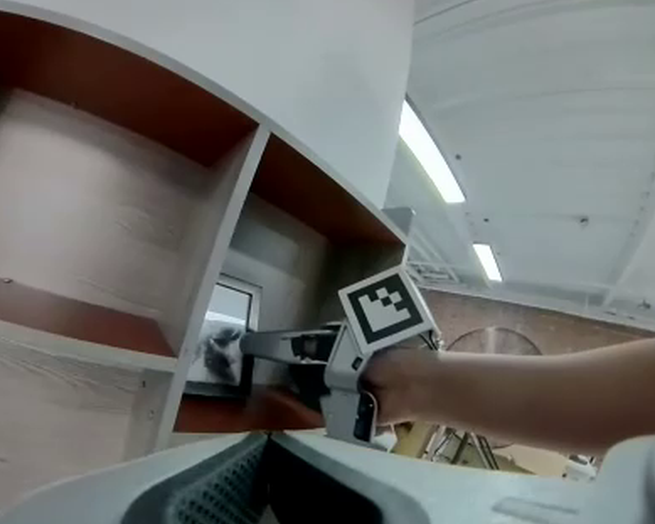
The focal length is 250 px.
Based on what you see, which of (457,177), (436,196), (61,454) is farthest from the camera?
(436,196)

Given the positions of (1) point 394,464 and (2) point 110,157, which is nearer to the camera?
(1) point 394,464

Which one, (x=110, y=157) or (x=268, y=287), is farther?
(x=268, y=287)

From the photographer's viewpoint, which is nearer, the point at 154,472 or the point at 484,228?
the point at 154,472

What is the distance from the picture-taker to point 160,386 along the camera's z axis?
16.4cm

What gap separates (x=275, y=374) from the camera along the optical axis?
375 millimetres

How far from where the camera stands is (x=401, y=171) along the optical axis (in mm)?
2805

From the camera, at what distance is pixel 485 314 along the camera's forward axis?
4.71 meters

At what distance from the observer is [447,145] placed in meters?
2.28

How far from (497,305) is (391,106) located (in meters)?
5.23

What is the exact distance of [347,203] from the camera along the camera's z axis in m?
0.31

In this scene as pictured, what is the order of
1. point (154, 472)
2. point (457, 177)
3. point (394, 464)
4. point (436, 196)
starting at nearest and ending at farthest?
point (154, 472) → point (394, 464) → point (457, 177) → point (436, 196)

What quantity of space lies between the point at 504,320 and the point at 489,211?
2638 mm

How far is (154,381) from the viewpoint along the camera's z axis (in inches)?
7.17

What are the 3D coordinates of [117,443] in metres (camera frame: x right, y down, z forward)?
(-0.260, 0.227, 0.197)

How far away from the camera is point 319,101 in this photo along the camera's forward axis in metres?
0.43

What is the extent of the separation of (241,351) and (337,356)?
14.4 cm

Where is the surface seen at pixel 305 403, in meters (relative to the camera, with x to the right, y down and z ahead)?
(-0.020, 0.162, 0.264)

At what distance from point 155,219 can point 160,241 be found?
0.03 m

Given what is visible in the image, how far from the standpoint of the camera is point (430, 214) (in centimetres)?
342.8

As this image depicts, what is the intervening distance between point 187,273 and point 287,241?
7.63 inches

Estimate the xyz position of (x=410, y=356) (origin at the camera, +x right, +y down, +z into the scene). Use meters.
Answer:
(0.075, 0.080, 0.215)

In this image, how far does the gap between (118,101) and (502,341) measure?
2251mm
